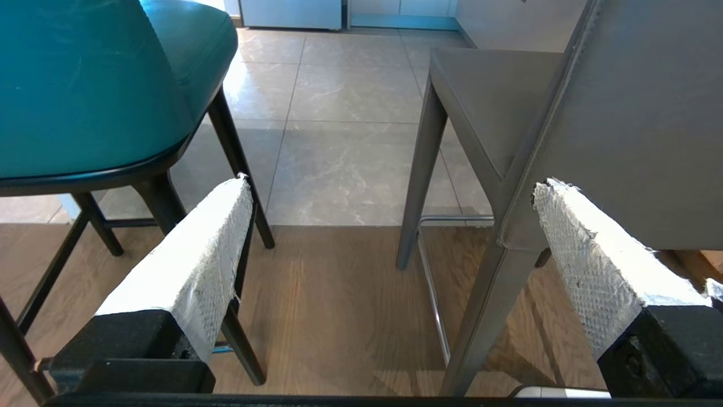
Checking: how far is the spot at (86,183) from my camera right now? Round it. Spell it out.
thirty-seven centimetres
Camera-to-spot at (380,17) range? Round it. Spell it out.
two hundred thirty-two centimetres
How far away from the viewer does the spot at (489,178) sit? Round it. Spell it out.
thirty-seven centimetres
Find the distance between the spot at (530,371) and the camera. Round it. Spell it out.
seventy-nine centimetres
Would you say the spot at (287,128) or the spot at (356,213) is farther from the camera?
the spot at (287,128)
